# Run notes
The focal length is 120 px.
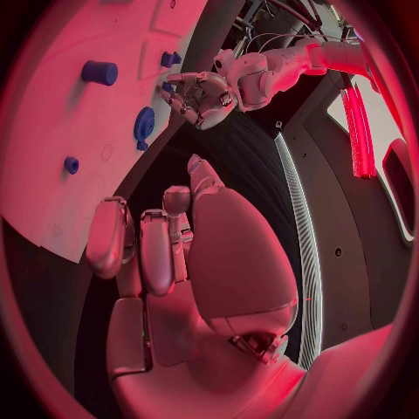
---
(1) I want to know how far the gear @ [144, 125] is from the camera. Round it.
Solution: 24 centimeters
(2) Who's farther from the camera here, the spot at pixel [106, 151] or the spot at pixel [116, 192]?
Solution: The spot at pixel [116, 192]
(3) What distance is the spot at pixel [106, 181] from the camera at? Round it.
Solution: 21 centimeters
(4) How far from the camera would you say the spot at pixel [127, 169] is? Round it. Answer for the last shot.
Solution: 28 centimeters
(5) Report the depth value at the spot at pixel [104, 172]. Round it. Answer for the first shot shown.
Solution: 19 centimeters
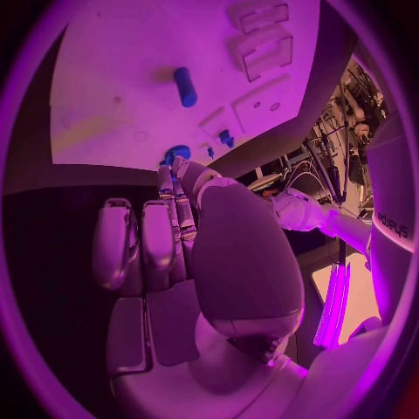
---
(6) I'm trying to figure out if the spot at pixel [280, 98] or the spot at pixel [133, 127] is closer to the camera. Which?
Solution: The spot at pixel [133, 127]
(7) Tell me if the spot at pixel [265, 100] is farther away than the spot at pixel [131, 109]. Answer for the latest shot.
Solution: Yes
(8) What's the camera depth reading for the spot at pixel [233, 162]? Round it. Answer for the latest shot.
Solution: 45 centimeters
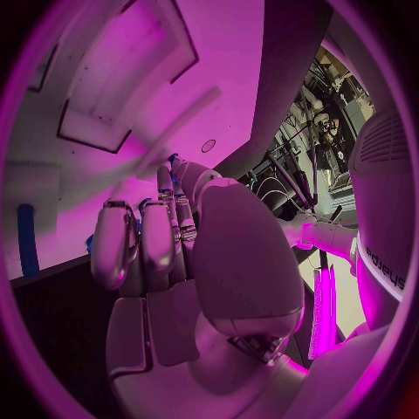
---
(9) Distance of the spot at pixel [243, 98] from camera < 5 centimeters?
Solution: No
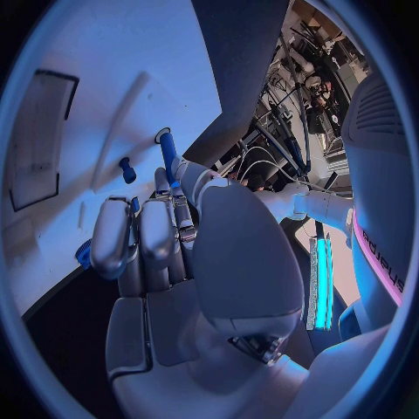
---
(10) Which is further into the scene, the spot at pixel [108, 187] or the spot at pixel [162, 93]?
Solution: The spot at pixel [108, 187]
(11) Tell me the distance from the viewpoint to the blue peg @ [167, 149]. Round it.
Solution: 12 centimeters
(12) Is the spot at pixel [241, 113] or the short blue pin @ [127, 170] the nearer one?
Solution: The short blue pin @ [127, 170]
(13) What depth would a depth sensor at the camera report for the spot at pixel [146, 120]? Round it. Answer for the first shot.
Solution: 24 centimeters
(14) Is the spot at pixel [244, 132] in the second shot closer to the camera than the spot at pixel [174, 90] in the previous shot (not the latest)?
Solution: No
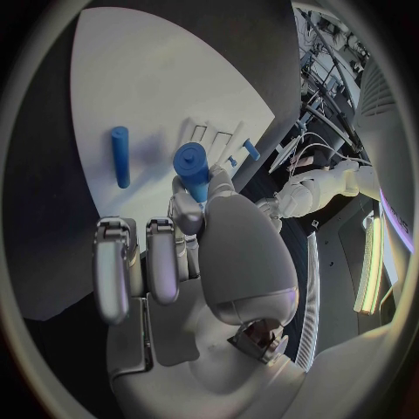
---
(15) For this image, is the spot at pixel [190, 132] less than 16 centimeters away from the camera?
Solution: Yes
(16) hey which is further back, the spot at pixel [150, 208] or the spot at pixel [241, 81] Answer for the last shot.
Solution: The spot at pixel [150, 208]
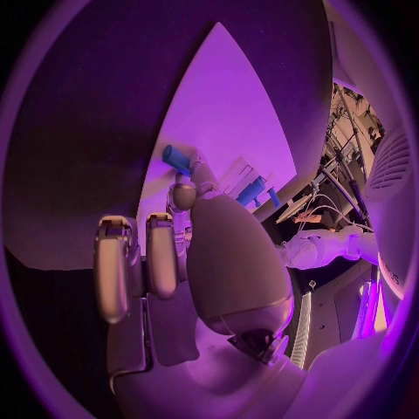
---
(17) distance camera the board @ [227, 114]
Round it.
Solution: 10 centimeters
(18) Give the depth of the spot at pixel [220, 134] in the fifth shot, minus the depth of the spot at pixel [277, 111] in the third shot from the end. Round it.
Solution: -33 centimeters
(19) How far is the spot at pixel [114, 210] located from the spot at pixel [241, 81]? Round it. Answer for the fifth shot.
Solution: 22 centimeters
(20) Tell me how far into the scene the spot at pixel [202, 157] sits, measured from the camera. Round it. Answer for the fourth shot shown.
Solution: 35 centimeters
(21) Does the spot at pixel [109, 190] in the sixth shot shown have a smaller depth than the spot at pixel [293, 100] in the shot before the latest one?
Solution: Yes
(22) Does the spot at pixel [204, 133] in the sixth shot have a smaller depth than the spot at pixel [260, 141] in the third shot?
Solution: Yes
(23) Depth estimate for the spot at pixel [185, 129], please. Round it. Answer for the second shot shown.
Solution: 19 centimeters
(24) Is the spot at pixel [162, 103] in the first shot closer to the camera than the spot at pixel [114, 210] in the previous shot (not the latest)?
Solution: No
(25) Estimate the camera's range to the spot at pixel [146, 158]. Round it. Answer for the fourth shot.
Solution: 14 centimeters
